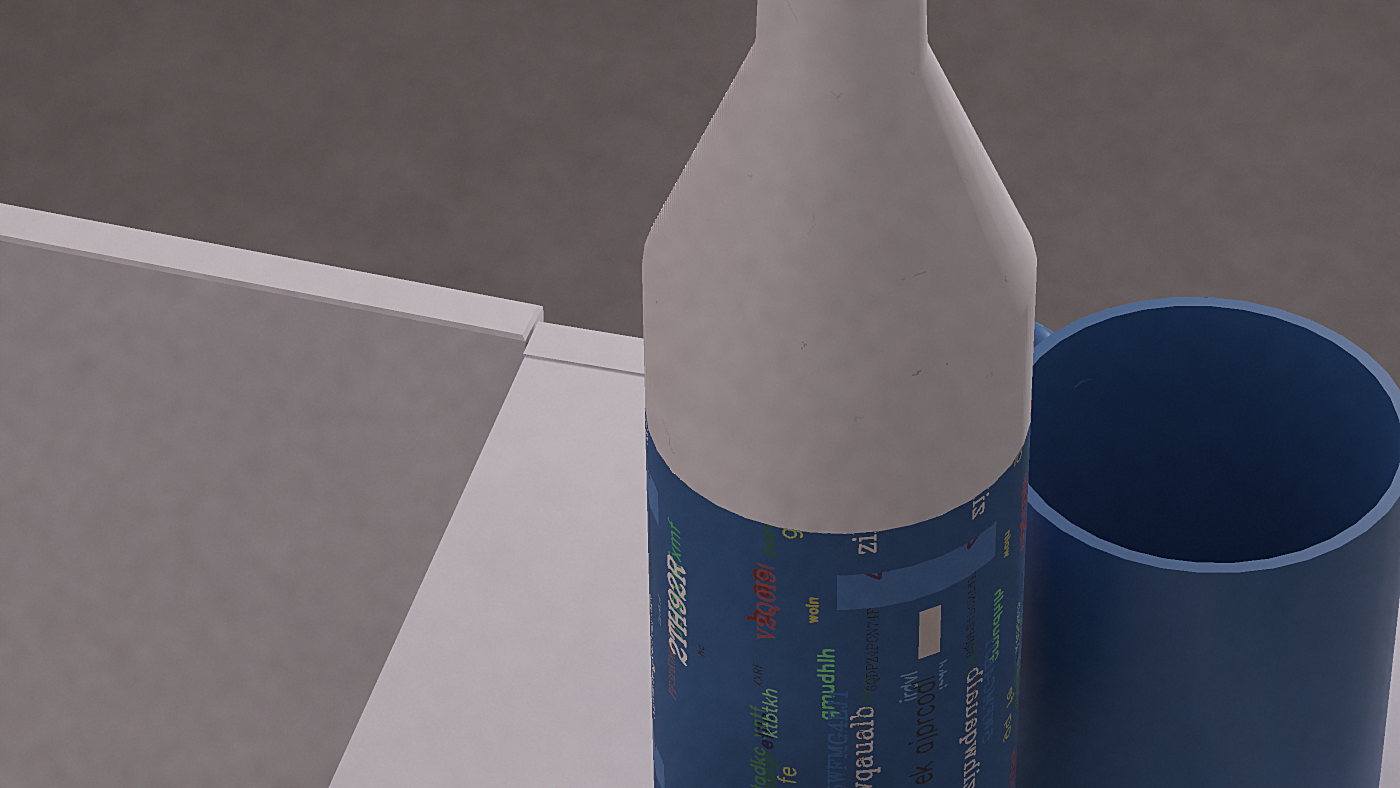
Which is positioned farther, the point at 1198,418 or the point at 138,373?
the point at 138,373

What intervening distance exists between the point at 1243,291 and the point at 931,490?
196.1cm

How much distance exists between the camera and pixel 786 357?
929mm

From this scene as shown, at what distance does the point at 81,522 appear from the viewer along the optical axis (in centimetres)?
132.2

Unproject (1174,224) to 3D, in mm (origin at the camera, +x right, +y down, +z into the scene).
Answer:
(280, -100, 2939)

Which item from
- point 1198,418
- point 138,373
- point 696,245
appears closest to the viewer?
point 696,245

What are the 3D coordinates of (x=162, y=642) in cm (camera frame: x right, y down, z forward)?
(-14.5, 6.7, 134.3)

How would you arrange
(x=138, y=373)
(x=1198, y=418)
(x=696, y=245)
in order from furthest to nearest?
(x=138, y=373)
(x=1198, y=418)
(x=696, y=245)

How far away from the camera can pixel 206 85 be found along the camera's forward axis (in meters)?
3.053

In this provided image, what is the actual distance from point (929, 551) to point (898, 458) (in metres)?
0.027

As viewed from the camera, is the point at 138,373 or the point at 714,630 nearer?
the point at 714,630

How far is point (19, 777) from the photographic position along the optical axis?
1.397m

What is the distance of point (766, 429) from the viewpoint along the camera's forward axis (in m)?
0.939

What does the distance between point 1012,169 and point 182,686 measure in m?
1.675

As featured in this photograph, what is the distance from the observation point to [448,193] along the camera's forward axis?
2.969 m

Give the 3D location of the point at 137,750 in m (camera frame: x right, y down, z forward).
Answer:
(-0.155, 0.098, 1.374)

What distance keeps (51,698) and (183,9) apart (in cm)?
177.8

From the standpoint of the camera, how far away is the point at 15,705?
1378 mm

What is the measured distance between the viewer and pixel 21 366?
1.292 meters

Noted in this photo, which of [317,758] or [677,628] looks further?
[317,758]

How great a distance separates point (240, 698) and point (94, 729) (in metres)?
0.051

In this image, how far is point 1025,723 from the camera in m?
1.074

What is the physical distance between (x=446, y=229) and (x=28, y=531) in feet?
5.309
